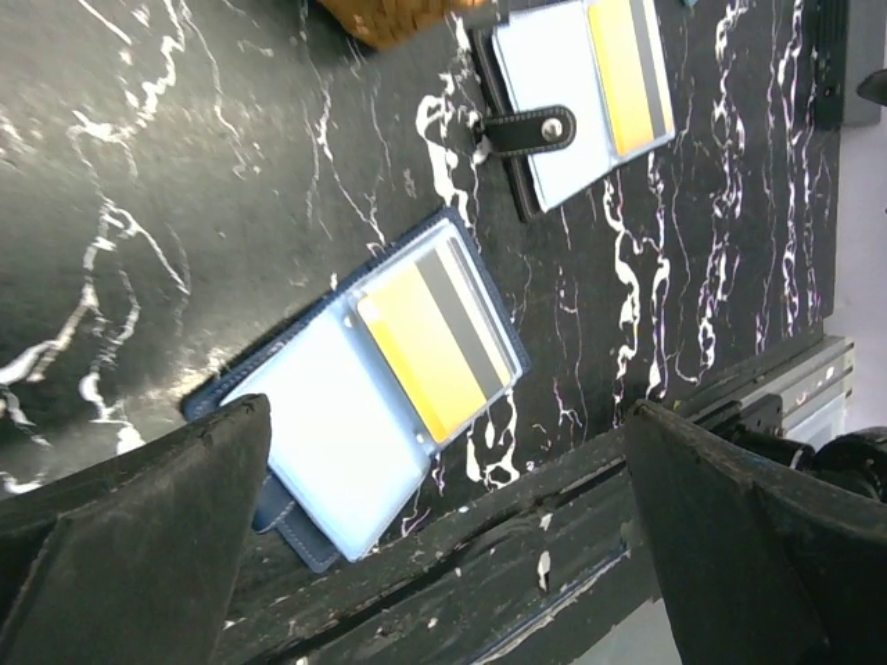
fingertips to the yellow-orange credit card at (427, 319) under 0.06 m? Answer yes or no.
No.

